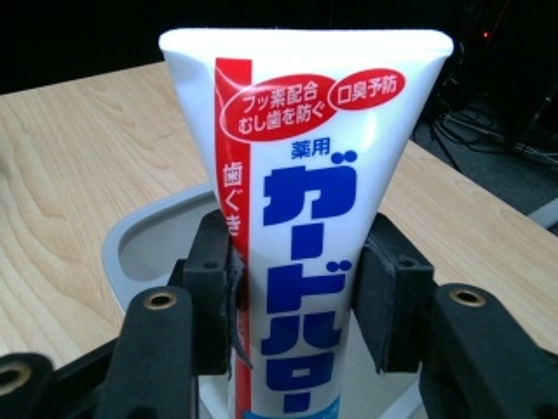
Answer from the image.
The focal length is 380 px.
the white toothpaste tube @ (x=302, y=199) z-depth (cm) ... 7.7
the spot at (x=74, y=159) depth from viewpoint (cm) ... 34.3
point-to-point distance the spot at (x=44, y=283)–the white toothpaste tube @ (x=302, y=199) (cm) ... 24.4
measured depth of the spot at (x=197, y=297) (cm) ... 7.2
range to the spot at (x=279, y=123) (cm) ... 7.1
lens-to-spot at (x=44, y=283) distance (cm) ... 25.0
